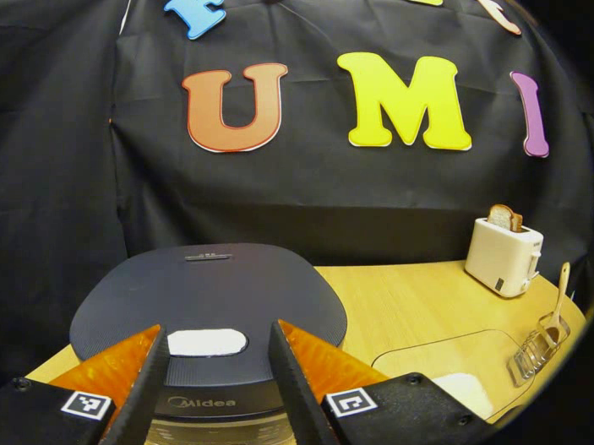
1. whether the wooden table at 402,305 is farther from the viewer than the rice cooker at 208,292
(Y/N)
Y.
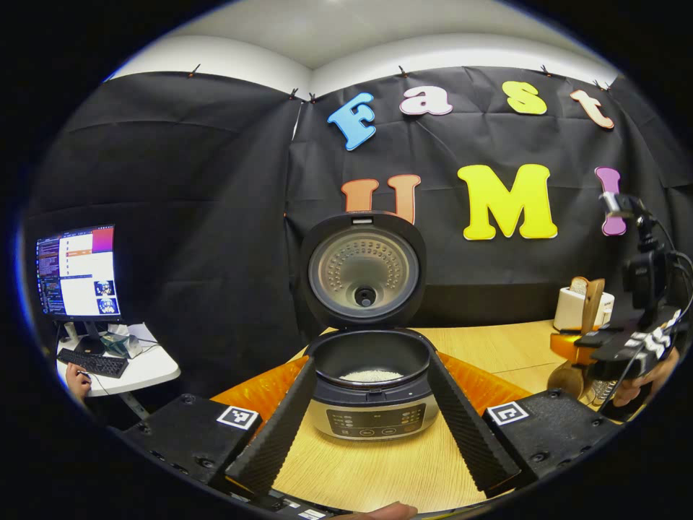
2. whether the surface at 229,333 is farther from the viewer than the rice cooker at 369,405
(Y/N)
Y.
